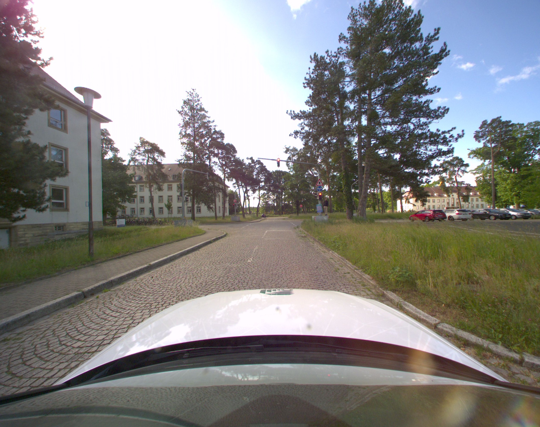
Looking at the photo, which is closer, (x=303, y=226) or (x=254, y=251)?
(x=254, y=251)

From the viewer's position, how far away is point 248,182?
137 feet

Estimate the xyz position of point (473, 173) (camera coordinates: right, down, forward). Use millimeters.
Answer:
(70479, -13471, 71229)

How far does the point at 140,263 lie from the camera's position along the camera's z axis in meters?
6.41

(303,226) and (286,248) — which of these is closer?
(286,248)

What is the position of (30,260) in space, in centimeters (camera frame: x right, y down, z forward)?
(-681, 131, 565)

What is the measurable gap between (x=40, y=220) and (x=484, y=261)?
2595cm

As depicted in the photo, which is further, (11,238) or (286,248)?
(11,238)

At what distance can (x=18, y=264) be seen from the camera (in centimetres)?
534

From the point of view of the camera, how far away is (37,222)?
15.9 m

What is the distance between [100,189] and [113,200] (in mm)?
14862

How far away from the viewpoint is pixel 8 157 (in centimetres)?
756

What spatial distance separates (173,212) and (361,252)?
65009mm

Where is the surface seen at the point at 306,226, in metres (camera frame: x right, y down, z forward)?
(2.92, 1.25, 18.12)

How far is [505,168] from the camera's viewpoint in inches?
2373

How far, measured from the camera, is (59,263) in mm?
5649

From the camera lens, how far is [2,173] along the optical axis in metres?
8.33

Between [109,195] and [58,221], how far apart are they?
56.3ft

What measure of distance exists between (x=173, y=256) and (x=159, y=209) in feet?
215

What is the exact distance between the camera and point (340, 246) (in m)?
7.61

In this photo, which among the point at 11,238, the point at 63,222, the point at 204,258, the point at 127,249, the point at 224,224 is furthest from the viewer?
the point at 224,224

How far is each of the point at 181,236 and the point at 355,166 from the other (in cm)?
2068

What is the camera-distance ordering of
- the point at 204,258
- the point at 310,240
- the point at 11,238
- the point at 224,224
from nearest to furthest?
the point at 204,258 < the point at 310,240 < the point at 11,238 < the point at 224,224
